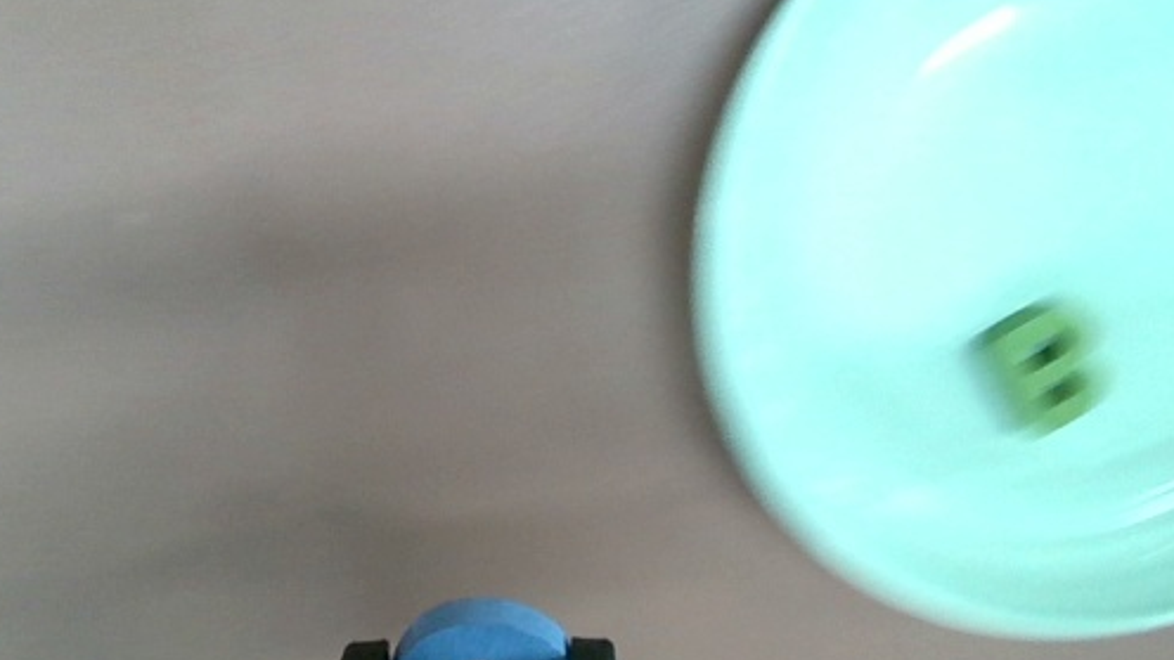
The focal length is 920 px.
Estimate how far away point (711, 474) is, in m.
0.246
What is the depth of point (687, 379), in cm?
23.8
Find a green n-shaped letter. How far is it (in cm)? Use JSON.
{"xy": [1035, 351], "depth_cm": 23.1}
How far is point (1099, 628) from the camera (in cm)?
23.0
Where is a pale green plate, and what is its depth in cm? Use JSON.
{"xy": [992, 240], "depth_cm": 22.7}
